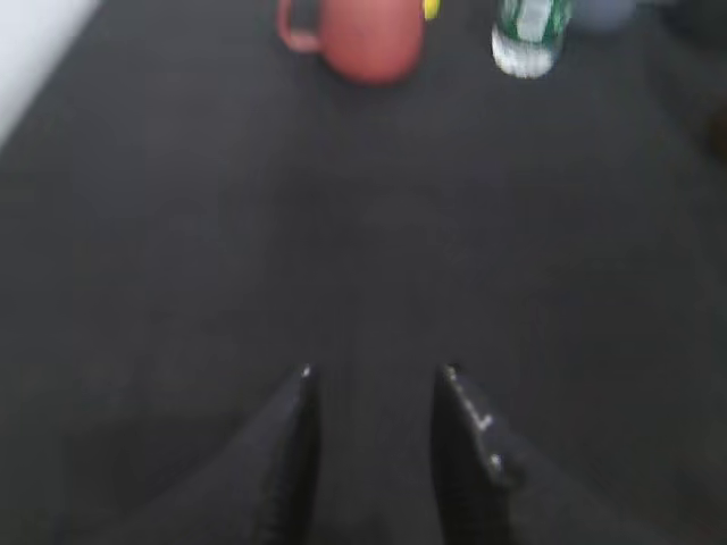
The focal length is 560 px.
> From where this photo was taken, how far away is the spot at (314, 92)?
Depth: 47.0 centimeters.
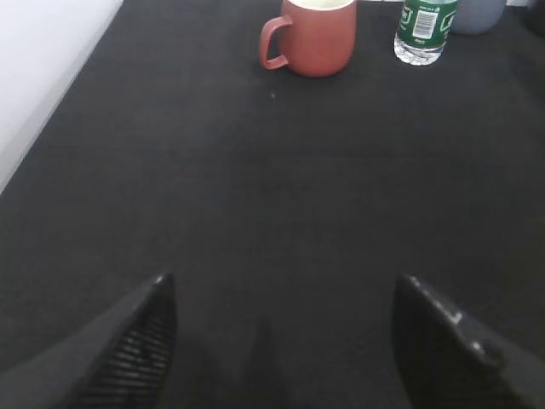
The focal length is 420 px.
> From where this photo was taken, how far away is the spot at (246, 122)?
Depth: 43.4 centimeters.
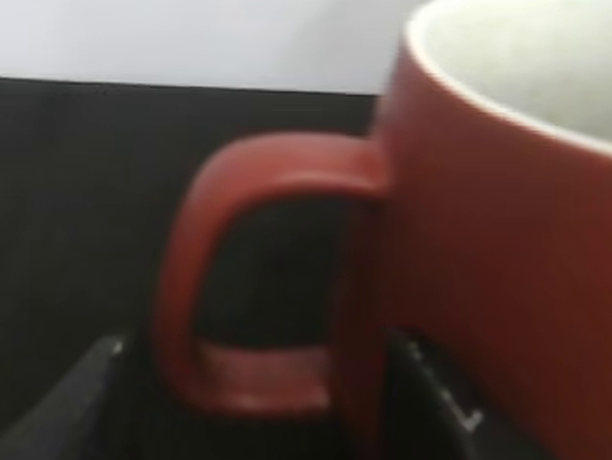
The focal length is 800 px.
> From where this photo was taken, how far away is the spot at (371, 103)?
Depth: 29.7 centimeters.
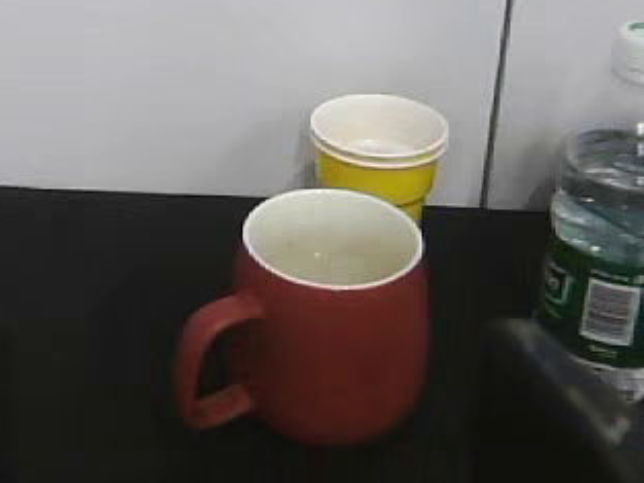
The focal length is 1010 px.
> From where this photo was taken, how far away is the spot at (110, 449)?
Depth: 42.9 centimeters.
